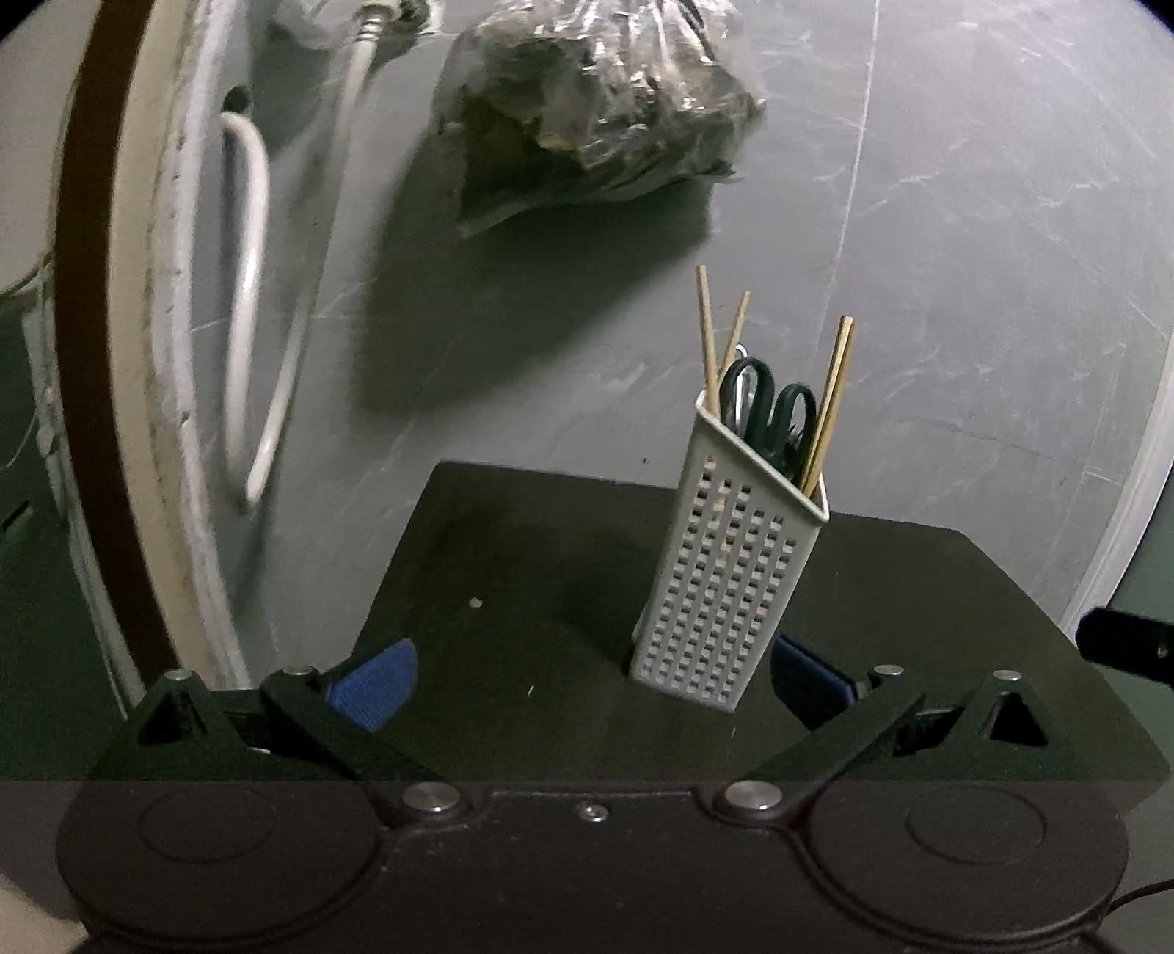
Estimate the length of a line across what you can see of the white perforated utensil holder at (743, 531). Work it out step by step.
Actual size: about 7.1 cm
Edges: (666, 539), (799, 575)
Apparent size = sqrt((799 - 666)^2 + (575 - 539)^2) = 138 px
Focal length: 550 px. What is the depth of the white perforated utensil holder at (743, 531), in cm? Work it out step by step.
Depth = focal length * actual size / apparent size = 550 * 7.1 / 138 = 28.3 cm
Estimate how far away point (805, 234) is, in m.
0.476
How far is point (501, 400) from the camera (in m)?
0.538
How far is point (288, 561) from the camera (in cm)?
60.2
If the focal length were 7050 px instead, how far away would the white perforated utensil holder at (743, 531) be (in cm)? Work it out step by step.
Depth = focal length * actual size / apparent size = 7050 * 7.1 / 138 = 362.7 cm
